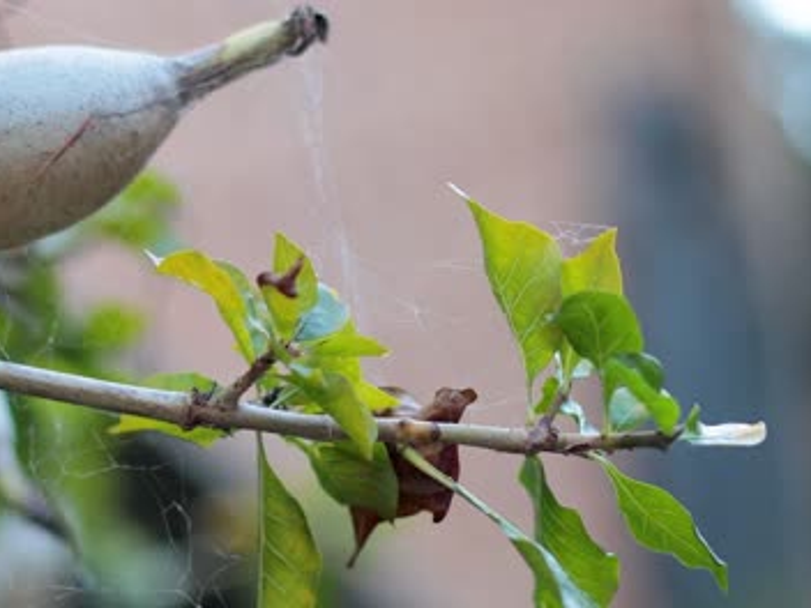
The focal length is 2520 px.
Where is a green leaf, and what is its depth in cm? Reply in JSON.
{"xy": [524, 284], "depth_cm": 52.9}
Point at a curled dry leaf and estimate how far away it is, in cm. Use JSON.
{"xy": [406, 473], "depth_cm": 53.0}
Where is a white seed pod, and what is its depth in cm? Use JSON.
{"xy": [38, 137], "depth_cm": 52.8}
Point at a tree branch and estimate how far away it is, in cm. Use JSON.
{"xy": [266, 415], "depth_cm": 50.3}
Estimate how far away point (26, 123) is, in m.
0.53
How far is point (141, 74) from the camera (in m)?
0.55
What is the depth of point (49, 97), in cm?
53.3
